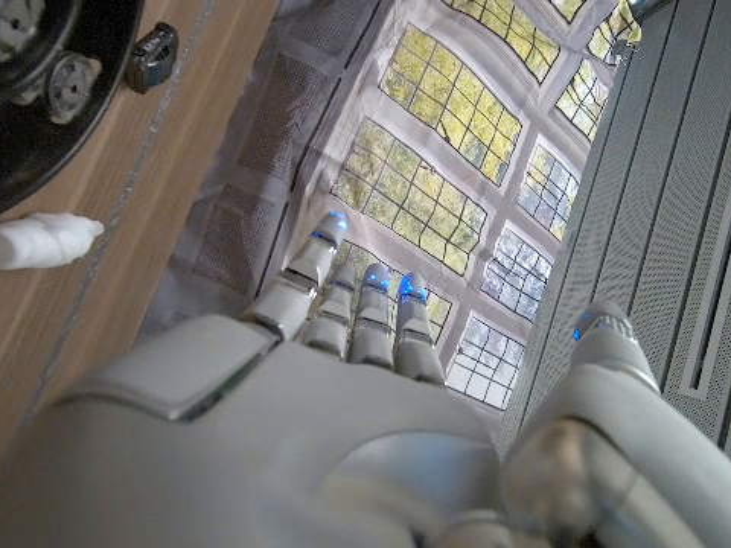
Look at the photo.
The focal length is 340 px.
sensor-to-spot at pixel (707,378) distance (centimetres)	99
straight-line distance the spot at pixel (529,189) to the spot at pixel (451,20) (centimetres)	39
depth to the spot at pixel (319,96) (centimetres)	66
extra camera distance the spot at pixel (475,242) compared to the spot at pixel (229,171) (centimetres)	11
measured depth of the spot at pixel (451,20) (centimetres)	74
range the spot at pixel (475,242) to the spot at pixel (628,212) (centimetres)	126
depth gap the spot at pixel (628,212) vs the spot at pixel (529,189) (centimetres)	68
